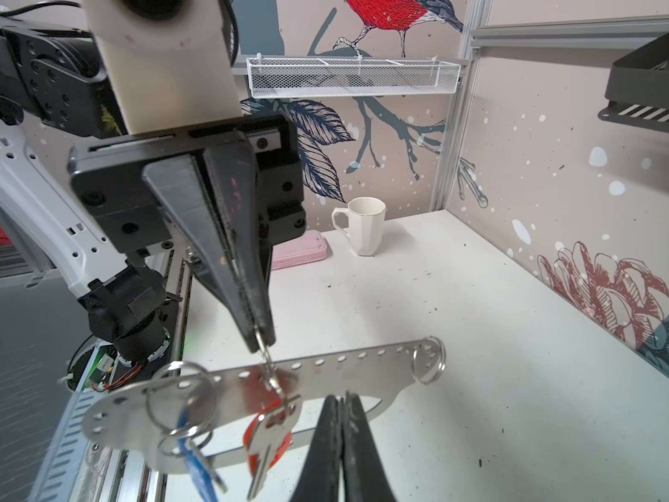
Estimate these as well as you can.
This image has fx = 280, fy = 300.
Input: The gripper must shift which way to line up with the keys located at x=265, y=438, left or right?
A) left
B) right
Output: A
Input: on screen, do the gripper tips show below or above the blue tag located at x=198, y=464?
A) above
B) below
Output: A
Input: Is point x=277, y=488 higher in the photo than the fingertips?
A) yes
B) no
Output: B
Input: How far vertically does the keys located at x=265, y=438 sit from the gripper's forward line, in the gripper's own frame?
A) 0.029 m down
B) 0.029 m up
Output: A
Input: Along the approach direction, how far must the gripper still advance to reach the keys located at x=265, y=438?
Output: 0.008 m
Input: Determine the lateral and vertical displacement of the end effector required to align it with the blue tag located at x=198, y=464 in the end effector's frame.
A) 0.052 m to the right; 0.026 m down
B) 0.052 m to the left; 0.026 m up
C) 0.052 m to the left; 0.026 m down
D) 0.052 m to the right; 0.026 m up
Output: C
